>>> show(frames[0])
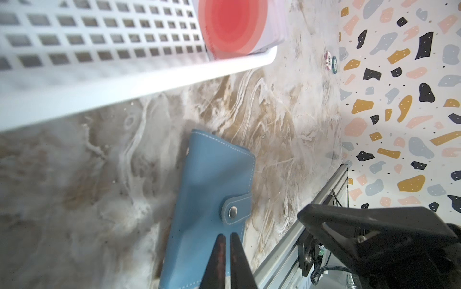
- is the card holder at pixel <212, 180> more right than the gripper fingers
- No.
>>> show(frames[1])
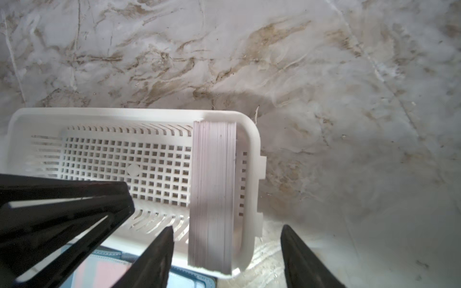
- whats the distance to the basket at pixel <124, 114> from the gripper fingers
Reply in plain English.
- Something like 4.8 inches.
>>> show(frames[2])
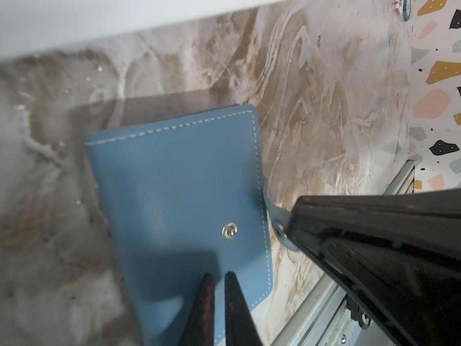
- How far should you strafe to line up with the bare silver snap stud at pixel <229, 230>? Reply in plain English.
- Maybe 0.2 inches right.
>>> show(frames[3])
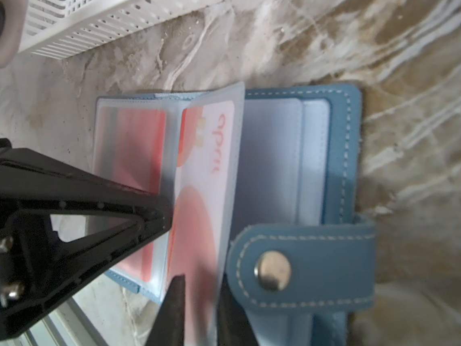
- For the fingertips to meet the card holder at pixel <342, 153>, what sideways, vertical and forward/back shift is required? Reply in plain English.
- About 1.9 inches right, 1.6 inches up and 0.7 inches forward.
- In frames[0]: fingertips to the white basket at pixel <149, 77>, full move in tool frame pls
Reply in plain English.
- Travel 1.3 inches left, 3.3 inches up and 0.5 inches forward.
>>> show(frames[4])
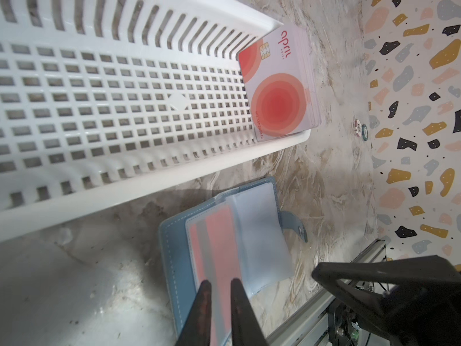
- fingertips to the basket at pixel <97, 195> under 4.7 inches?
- Yes.
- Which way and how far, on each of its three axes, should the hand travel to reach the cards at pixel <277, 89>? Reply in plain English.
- 2.2 inches right, 3.1 inches up and 5.5 inches forward from the fingertips.
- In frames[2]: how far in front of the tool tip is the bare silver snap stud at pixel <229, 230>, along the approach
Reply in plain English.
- Roughly 0.6 inches.
